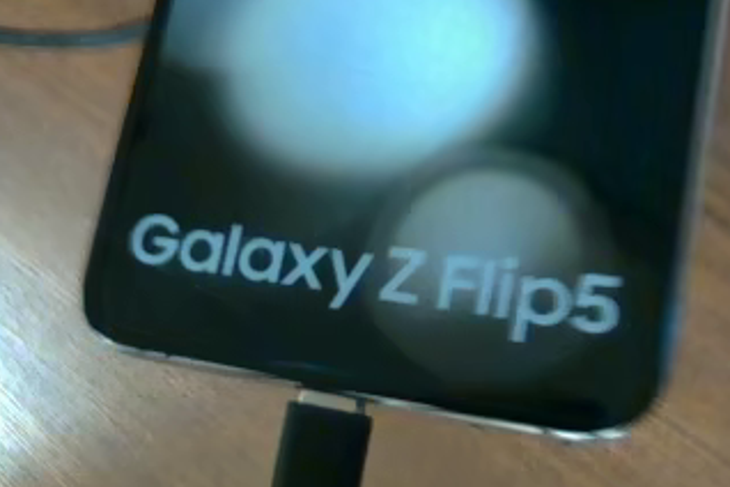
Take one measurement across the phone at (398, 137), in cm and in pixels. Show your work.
True span: about 6.9 cm
Opposite edges: (135, 96), (695, 184)
Span in the image = sqrt((695 - 135)^2 + (184 - 96)^2) = 567 px
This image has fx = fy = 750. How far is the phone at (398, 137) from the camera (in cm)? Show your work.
Distance = focal length * true span / span in the image = 750 * 6.9 / 567 = 9.1 cm
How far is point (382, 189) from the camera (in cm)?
9.0
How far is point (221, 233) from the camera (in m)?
0.09
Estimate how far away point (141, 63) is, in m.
0.10
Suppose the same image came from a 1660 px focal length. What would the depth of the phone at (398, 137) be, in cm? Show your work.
Distance = focal length * true span / span in the image = 1660 * 6.9 / 567 = 20.2 cm
